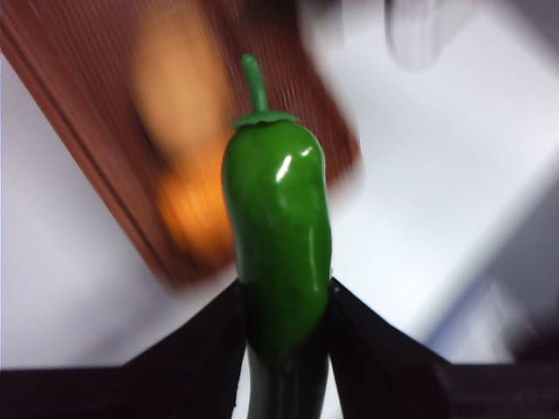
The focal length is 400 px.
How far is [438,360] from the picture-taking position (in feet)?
0.261

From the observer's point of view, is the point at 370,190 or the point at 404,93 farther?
the point at 404,93

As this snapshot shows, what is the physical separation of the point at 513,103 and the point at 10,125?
0.601 meters

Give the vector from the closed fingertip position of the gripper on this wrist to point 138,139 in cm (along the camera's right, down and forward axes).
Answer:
(-11.7, -8.3, 18.4)

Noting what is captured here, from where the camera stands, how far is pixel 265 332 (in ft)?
0.368

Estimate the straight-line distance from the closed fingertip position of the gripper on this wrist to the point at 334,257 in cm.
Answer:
27.4

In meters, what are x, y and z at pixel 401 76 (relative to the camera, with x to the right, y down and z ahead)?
(0.148, -0.172, 0.512)

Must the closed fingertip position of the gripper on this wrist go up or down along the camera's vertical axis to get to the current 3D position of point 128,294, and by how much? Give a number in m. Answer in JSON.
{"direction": "down", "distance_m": 0.044}

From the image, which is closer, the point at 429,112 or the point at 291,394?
the point at 291,394

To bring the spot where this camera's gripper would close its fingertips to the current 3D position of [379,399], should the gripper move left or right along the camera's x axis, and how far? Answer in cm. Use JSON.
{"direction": "right", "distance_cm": 1.8}

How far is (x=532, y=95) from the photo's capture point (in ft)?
1.885

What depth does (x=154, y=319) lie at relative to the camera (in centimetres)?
33.4

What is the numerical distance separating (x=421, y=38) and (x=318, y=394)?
549 millimetres

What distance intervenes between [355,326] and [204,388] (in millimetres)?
37

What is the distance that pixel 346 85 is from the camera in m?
0.479

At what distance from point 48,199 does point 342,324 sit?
328 mm

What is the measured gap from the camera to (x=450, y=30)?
0.576 m

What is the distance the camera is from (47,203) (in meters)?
0.340

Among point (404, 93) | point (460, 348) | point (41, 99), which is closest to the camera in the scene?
point (41, 99)

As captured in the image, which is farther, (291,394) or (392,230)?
(392,230)

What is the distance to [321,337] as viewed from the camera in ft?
0.373

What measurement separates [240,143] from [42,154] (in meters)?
0.318

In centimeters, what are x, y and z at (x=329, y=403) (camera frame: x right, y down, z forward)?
(3.8, 16.8, 34.6)

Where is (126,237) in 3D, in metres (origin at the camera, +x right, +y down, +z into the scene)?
(-0.140, 0.024, 0.349)

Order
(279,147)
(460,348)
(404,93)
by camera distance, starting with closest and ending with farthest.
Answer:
(279,147)
(460,348)
(404,93)

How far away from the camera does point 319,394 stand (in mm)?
120

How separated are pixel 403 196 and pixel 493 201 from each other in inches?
4.80
